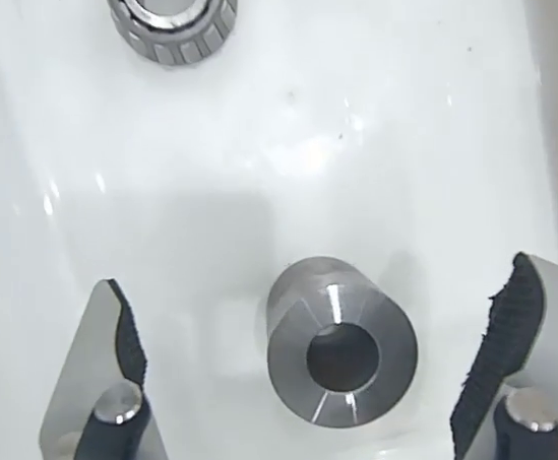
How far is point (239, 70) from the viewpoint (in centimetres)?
15.8

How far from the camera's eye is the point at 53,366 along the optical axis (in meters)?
0.168

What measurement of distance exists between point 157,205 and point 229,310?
0.042 meters

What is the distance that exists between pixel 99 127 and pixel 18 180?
0.103 feet

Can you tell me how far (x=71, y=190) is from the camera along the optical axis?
162 millimetres

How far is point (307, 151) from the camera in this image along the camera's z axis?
16.1 centimetres

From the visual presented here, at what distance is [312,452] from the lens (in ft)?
0.566

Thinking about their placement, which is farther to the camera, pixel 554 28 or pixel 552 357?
pixel 554 28

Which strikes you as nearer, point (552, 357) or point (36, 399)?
point (552, 357)

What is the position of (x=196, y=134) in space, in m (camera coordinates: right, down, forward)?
(-0.027, -0.030, 0.161)

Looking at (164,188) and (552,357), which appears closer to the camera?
(552,357)

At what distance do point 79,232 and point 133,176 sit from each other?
26 mm

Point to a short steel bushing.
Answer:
(341, 356)

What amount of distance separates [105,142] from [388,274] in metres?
0.102

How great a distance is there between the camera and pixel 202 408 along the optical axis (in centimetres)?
17.0

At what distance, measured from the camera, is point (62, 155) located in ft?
0.529

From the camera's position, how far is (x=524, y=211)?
0.161 metres

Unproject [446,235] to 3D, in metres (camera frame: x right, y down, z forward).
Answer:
(0.057, 0.002, 0.163)
